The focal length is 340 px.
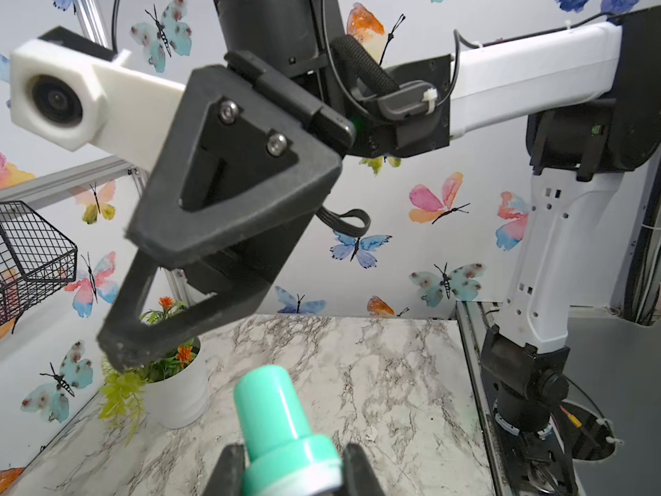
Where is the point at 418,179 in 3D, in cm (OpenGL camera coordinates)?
(17.0, 12.7, -72.4)

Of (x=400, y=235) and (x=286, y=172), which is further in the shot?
(x=400, y=235)

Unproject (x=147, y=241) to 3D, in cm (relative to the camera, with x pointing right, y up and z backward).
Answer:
(-5.1, 0.2, -8.8)

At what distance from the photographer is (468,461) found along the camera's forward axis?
0.481 metres

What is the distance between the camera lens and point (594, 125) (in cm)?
34.2

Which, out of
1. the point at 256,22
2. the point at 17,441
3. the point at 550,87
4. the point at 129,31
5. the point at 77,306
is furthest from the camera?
the point at 129,31

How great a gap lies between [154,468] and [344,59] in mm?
576

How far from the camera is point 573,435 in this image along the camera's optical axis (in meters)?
0.463

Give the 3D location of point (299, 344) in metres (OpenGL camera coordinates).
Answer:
(-0.070, -0.196, -0.724)

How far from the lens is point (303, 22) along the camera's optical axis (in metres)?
0.182

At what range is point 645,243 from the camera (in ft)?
2.206

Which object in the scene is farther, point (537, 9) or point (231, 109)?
point (537, 9)

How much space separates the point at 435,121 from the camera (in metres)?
0.225

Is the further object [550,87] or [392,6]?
[392,6]

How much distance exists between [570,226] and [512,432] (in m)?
0.276

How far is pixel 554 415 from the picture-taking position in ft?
1.535

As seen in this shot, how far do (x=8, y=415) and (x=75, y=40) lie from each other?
659mm

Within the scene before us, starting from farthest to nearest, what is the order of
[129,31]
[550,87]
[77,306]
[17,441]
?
[129,31], [77,306], [17,441], [550,87]

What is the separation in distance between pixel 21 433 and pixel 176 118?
71.6cm

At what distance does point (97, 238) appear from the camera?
0.686 meters

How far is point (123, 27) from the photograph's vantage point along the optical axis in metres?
0.689

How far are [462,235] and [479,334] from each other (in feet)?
0.624

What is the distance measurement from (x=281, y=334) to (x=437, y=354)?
32.3 centimetres
